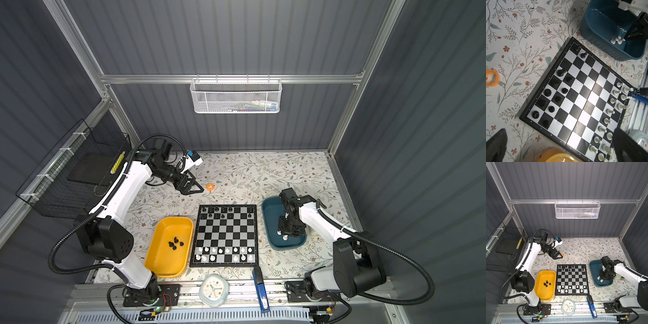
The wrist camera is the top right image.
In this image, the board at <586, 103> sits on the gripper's right.
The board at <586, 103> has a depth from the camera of 333 millimetres.
